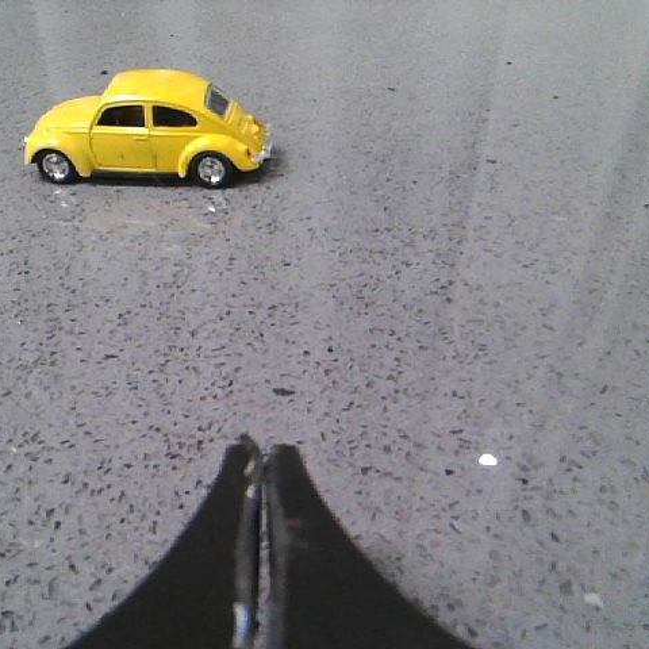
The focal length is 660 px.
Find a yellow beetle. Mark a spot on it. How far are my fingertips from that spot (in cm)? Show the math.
Where the fingertips would meet: pixel (264, 489), depth ≈ 11.7 cm
Yellow beetle: pixel (157, 121), depth ≈ 28.4 cm
Forward = object depth - fingertip depth = 28.4 - 11.7 = 16.7 cm
Right of the fingertips ≈ -4.5 cm
Down from the fingertips ≈ -11.3 cm
Straight-line distance = √(forward² + right² + down²) = √(16.7² + (-4.5)² + (-11.3)²) = 20.7 cm
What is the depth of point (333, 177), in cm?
30.1
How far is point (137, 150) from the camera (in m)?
0.290
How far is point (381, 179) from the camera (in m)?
0.298
